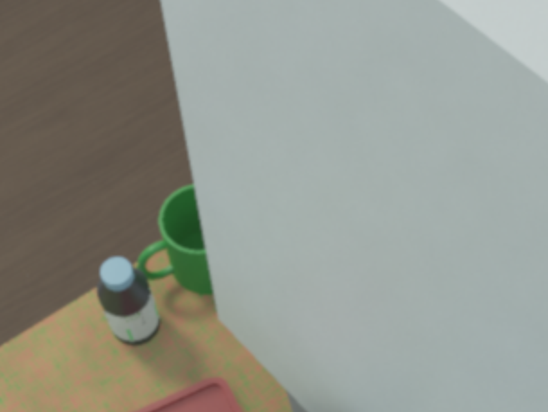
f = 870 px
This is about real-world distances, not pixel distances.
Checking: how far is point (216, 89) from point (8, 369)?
50.1 cm
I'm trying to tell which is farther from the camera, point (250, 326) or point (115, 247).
point (115, 247)
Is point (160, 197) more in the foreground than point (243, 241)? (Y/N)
N
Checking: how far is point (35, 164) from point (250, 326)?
144.3 cm
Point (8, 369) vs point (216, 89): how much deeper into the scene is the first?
35.6 cm
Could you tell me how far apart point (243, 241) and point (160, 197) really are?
142.2 cm
